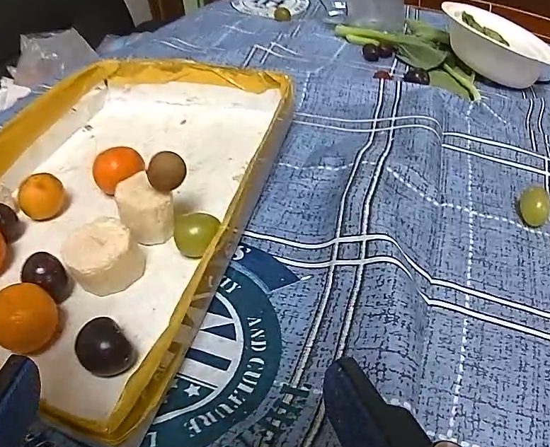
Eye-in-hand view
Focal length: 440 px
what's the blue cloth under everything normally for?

It's a tablecloth, used to cover and protect a table.

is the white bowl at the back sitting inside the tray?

No, it's on the tablecloth, outside the tray.

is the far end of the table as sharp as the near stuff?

No, the far end looks softer and less detailed.

How far apart, point to point, are the loose green fruit at 533,206 and the yellow-rimmed white tray at 187,70? Give it in inches. No need to be exact.

11 in

